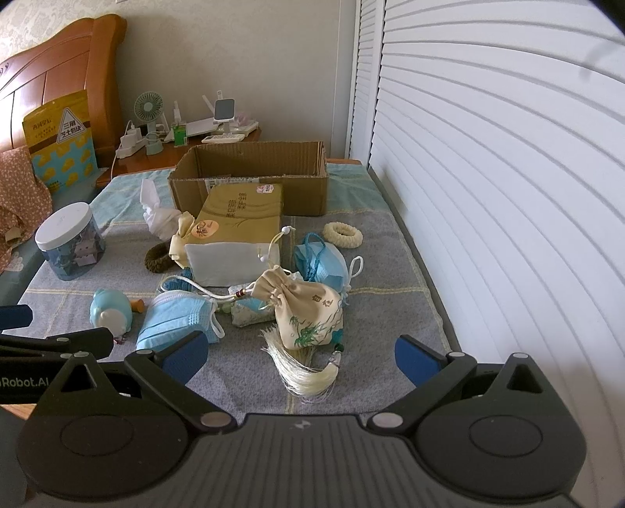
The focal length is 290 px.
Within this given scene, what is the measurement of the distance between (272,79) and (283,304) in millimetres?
958

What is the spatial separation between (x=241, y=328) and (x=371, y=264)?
16.1 cm

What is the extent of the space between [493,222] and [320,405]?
20.7 cm

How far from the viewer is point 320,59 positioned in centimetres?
83.4

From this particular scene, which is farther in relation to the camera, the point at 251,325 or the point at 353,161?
the point at 353,161

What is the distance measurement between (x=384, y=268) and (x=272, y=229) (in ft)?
0.447

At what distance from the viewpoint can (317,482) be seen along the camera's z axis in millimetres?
39

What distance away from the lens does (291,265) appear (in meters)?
0.328

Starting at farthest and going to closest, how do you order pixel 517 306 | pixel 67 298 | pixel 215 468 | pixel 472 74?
pixel 67 298, pixel 472 74, pixel 517 306, pixel 215 468

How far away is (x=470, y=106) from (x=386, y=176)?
27.9 centimetres

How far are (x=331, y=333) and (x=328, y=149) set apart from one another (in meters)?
0.990

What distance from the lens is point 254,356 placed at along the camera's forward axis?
0.243 m

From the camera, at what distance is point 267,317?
0.267 meters

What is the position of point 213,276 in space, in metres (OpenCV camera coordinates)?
(-0.093, 0.009, 0.294)

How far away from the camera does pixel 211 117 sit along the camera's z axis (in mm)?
954

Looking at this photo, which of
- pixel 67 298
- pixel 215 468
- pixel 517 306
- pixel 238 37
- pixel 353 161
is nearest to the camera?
pixel 215 468

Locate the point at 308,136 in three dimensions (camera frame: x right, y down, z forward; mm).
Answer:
(18, -502, 1033)

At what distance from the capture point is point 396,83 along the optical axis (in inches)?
15.51

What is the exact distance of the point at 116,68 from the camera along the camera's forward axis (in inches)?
29.74

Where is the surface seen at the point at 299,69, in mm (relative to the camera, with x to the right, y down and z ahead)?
(-14, -700, 858)

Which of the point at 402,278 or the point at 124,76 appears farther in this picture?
the point at 124,76

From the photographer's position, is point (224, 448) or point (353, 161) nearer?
point (224, 448)

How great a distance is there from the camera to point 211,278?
0.969 ft
